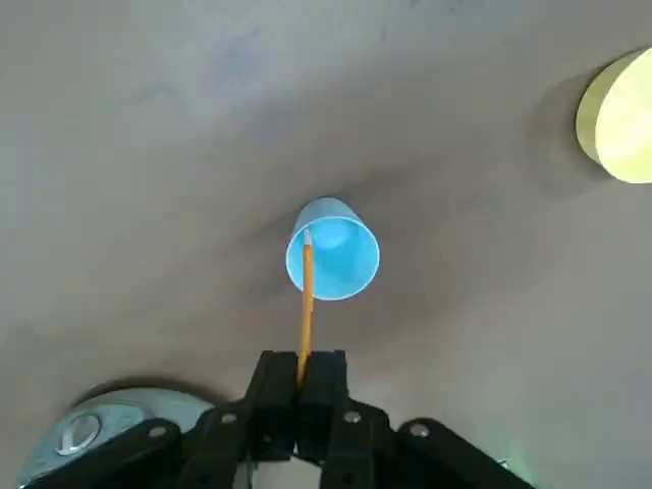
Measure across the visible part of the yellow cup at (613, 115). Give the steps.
True size ~ 9.6 cm
Edge pixels: (613, 63), (613, 175)
Size in the image = 175 - 63 = 112 px
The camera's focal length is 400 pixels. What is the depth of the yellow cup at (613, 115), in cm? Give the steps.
Distance from the camera = focal length * true size / size in the image = 400 * 9.6 / 112 = 34.3 cm
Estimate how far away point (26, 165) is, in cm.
34.6
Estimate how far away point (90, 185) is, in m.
0.358
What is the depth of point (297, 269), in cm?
34.0
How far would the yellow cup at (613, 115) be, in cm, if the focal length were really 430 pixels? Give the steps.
Distance from the camera = focal length * true size / size in the image = 430 * 9.6 / 112 = 36.9 cm
